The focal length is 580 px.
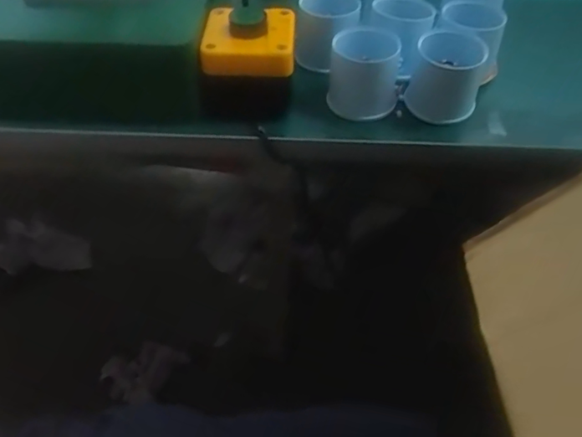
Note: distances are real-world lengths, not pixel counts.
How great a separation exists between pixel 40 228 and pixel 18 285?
131 mm

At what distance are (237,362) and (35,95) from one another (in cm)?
83.1

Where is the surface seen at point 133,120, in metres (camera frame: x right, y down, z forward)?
(-0.118, -0.074, 0.439)

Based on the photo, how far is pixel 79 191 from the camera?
5.258 ft

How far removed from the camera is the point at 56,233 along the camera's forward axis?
1293 mm

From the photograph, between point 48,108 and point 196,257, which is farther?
point 196,257

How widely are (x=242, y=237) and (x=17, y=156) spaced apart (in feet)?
2.246

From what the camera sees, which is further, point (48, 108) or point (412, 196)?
point (412, 196)

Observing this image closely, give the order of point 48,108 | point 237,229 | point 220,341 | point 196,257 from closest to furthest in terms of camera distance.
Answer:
1. point 48,108
2. point 220,341
3. point 196,257
4. point 237,229

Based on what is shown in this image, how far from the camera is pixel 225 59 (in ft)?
1.374

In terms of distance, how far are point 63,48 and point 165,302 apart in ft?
2.792

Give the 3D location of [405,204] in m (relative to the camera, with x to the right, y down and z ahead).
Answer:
(0.249, -0.030, 1.277)

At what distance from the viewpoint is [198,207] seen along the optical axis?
4.906ft

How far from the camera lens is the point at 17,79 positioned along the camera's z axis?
1.424 feet

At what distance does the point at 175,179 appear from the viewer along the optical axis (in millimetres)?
1483

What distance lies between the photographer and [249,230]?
57.01 inches

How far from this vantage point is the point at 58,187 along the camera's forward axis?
5.292 feet

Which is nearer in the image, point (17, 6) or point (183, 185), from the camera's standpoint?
point (17, 6)

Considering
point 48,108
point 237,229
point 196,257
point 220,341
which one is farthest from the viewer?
point 237,229

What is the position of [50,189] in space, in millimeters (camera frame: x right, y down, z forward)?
(-664, -80, 1613)

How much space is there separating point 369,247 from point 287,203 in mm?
222

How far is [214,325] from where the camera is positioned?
47.40 inches

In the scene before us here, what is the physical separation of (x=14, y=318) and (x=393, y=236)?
0.821 meters
